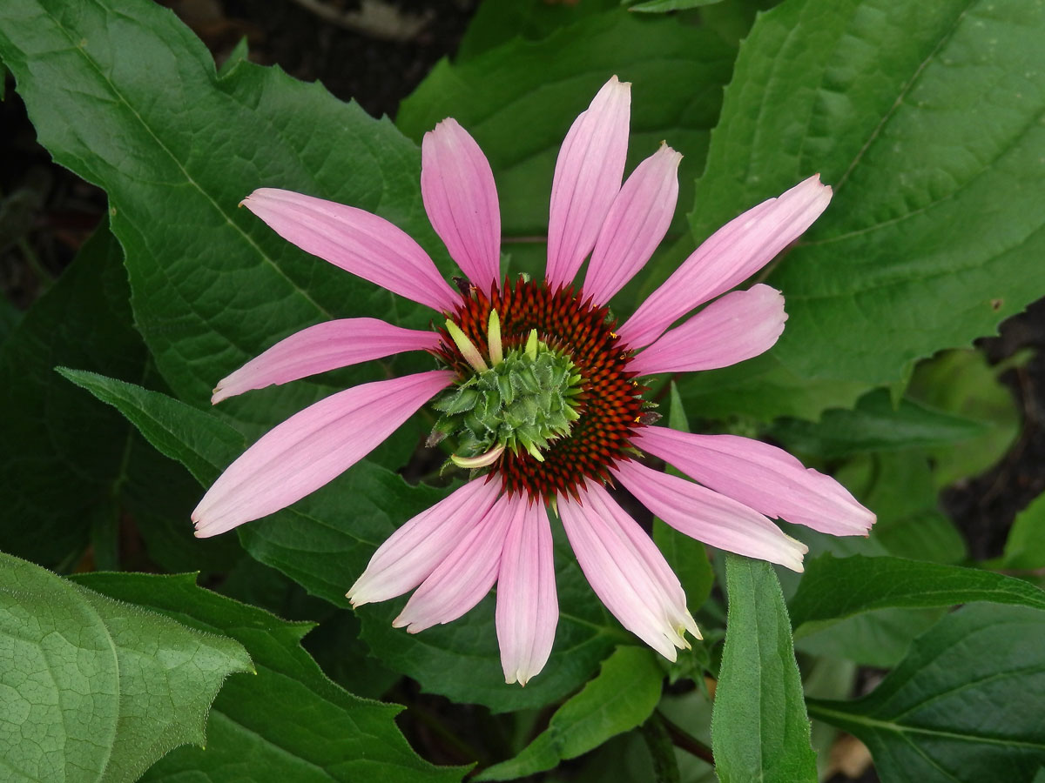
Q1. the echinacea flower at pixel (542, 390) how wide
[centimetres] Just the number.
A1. 9.3

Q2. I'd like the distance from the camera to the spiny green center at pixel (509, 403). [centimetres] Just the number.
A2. 20.2

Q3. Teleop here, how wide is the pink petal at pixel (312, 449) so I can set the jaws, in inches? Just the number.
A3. 0.4

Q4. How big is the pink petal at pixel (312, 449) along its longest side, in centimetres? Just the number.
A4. 3.9

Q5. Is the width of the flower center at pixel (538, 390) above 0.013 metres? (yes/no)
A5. Yes.

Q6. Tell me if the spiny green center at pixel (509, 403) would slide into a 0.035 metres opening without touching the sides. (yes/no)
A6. Yes.

